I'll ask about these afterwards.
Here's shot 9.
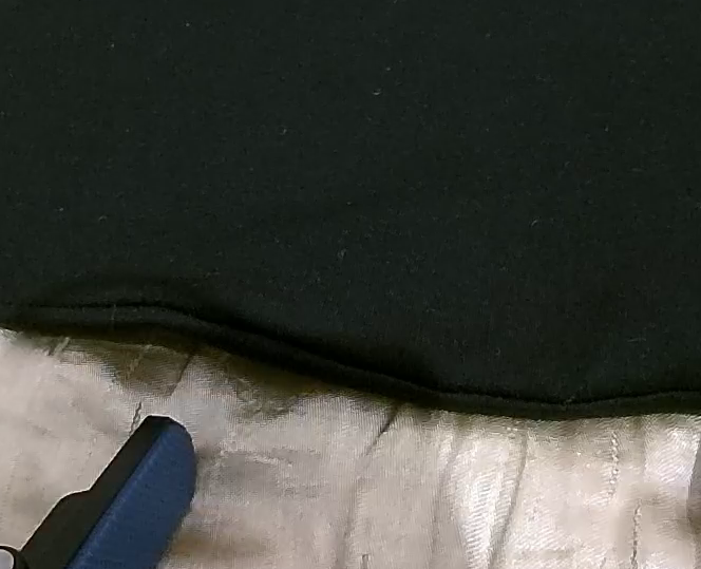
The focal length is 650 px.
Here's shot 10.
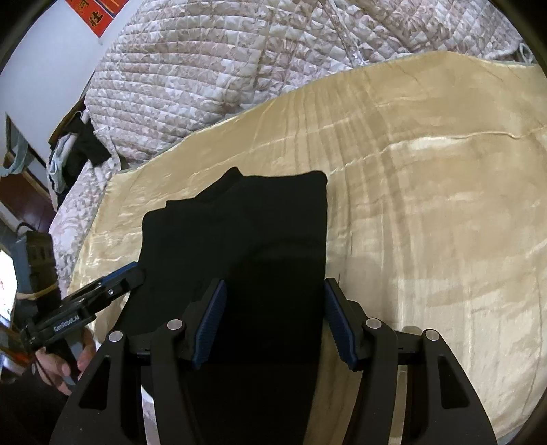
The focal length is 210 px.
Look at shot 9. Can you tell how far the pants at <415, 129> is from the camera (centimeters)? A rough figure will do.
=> 15 centimeters
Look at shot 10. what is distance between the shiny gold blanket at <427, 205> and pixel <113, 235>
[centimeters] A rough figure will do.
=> 56 centimeters
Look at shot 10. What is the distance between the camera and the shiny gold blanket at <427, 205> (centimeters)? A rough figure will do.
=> 11 centimeters
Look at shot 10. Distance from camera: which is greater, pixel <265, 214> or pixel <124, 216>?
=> pixel <124, 216>
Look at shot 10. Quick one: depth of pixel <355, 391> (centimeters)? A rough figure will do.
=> 8 centimeters
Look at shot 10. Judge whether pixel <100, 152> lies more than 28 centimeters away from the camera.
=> yes
